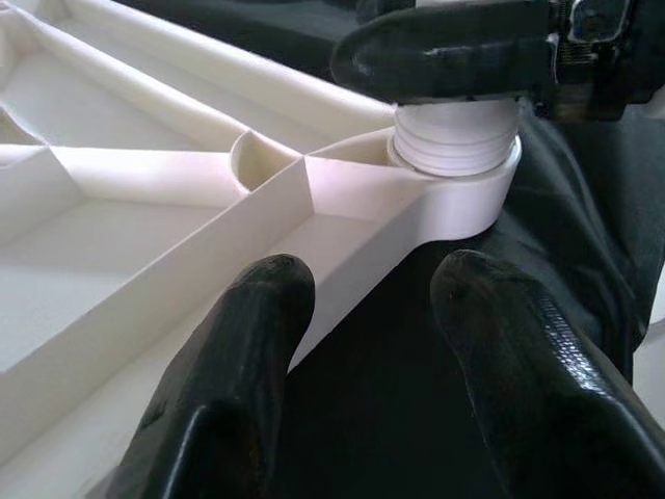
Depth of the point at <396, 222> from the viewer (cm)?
15.0 centimeters
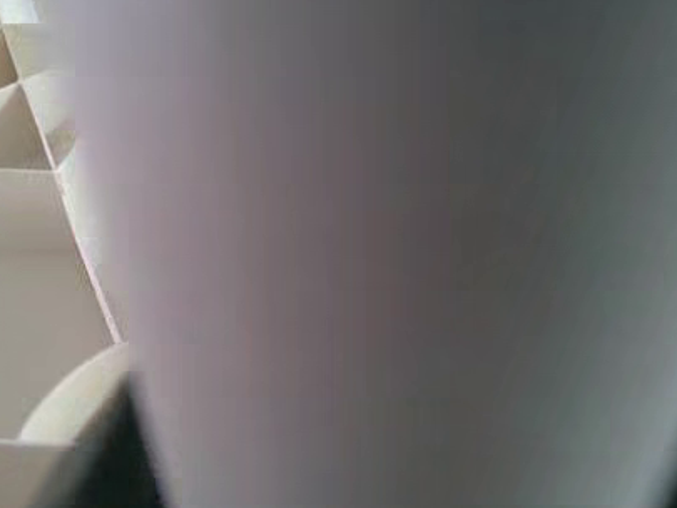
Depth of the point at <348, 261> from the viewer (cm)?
5.0 centimeters
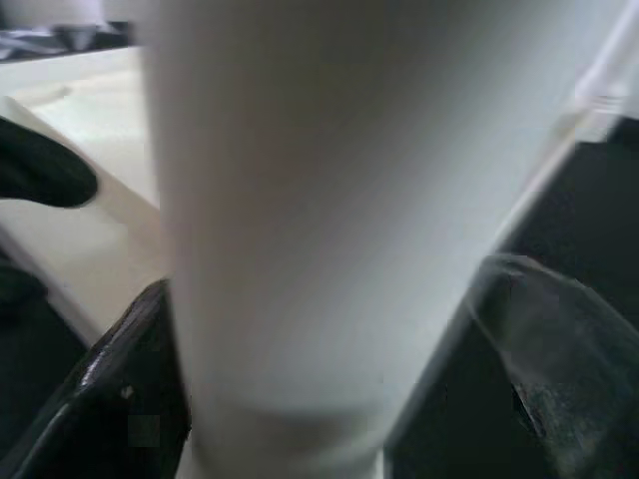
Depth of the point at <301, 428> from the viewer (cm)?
6.1 centimeters
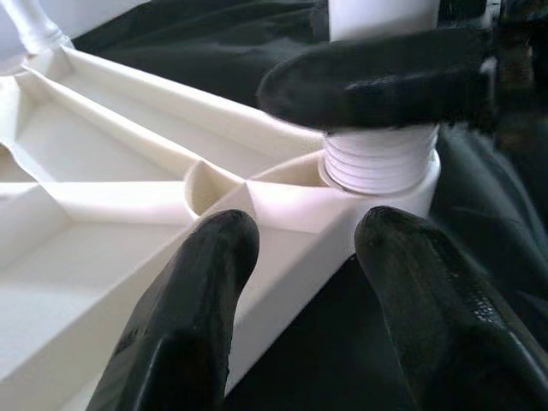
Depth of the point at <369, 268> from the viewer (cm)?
9.5 centimeters
